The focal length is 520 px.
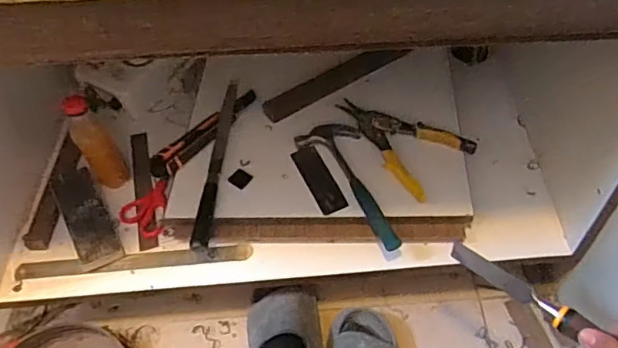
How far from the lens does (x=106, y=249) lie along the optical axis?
0.821m

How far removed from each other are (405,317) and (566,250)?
11.30 inches

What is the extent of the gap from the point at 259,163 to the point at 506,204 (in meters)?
0.411

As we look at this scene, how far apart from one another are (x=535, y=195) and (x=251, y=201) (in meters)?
0.461

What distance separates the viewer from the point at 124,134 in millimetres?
1024

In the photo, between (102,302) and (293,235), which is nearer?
(293,235)

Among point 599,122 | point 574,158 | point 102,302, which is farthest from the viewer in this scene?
point 102,302

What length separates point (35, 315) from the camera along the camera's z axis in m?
0.942

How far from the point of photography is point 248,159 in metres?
0.877

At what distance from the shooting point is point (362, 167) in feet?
2.757

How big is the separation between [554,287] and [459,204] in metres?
0.268

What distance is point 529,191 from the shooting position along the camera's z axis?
840 mm

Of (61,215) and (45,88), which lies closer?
(61,215)

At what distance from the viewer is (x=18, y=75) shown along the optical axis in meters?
0.920

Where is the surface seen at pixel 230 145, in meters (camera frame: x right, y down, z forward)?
(-0.128, -0.048, 0.893)

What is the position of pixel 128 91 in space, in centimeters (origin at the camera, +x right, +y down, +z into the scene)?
(-32.8, -15.2, 100.3)

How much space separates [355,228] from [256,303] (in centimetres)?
20.9

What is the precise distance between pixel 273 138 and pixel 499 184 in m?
0.394

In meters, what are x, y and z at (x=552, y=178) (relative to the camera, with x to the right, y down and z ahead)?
(0.448, 0.008, 0.915)

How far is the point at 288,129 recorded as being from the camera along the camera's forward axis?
91.0 cm

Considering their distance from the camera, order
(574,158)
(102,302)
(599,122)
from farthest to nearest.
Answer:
(102,302) > (574,158) > (599,122)

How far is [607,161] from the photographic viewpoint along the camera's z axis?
0.772m

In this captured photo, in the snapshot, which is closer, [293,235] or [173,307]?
[293,235]
